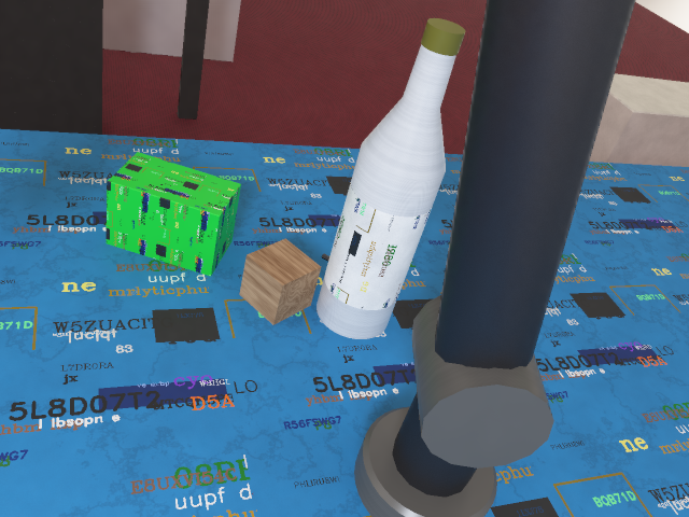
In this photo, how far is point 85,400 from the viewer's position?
1.699ft

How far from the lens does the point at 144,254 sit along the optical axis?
0.67 metres

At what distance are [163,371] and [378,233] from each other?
219 millimetres

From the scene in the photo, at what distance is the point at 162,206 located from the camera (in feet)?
2.05

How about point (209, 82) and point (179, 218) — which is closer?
point (179, 218)

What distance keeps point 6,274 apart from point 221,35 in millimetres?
2256

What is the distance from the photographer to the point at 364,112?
266.1 centimetres

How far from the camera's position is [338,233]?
604 mm

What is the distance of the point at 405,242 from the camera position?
577mm

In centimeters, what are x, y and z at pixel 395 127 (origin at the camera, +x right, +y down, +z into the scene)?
(4.1, -10.6, 52.7)

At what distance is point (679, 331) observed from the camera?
2.572ft

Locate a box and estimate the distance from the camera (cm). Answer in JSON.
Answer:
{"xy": [171, 212], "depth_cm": 62.8}

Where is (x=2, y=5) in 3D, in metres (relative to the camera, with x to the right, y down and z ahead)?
(-0.858, -0.633, 1.637)

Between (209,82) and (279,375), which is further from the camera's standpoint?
(209,82)

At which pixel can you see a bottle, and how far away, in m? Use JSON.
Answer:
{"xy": [391, 196], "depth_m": 0.543}

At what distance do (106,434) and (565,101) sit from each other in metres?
0.40

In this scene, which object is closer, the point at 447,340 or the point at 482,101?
the point at 482,101

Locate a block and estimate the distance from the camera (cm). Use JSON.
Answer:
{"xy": [279, 280], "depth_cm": 60.5}

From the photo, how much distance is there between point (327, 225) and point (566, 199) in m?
0.47

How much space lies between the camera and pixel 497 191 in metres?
0.33
